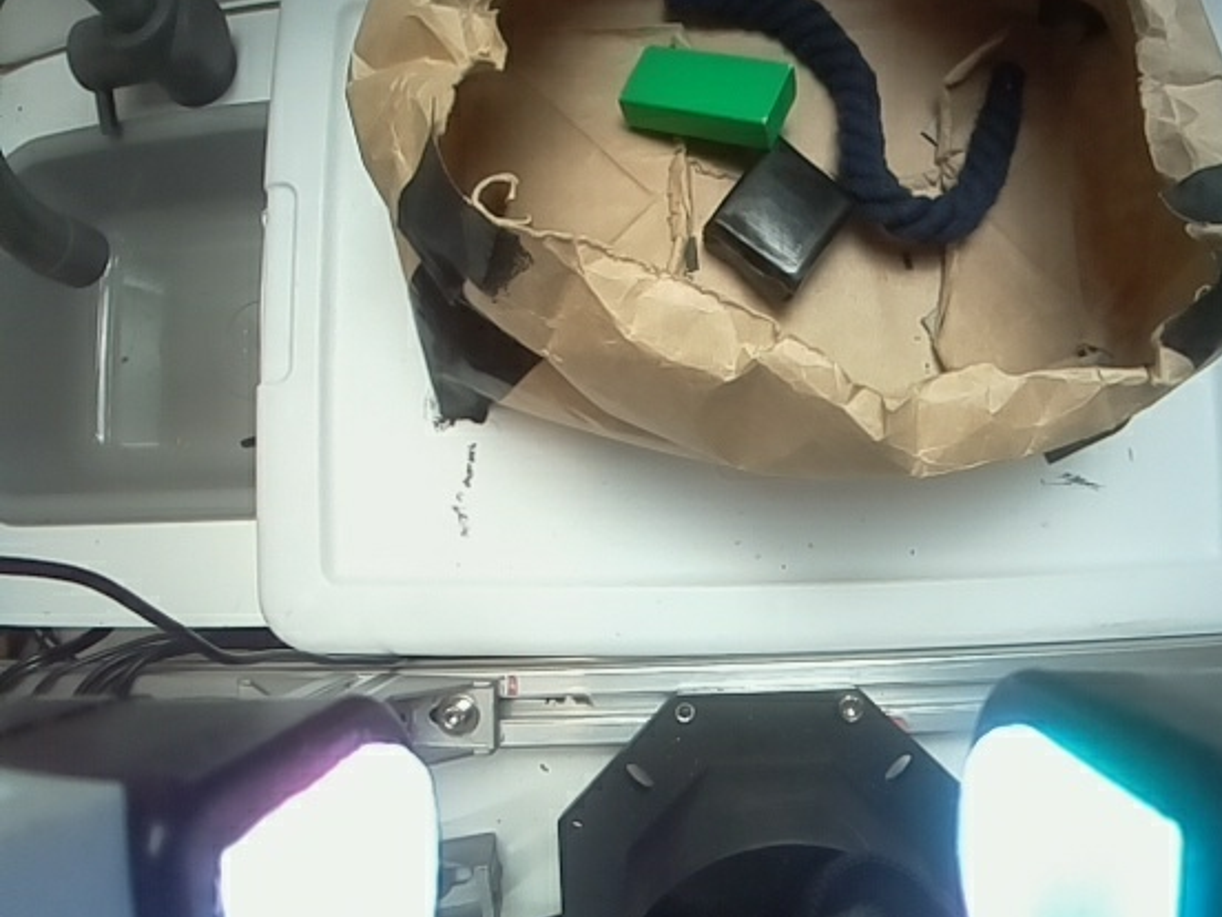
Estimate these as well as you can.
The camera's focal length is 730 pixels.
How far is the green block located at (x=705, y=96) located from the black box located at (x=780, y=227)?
Approx. 2.2 inches
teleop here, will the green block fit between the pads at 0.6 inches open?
No
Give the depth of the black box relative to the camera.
Approx. 10.6 inches
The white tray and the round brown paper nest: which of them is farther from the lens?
The white tray
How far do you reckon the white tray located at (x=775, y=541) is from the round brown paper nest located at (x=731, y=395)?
Approx. 4.6 inches
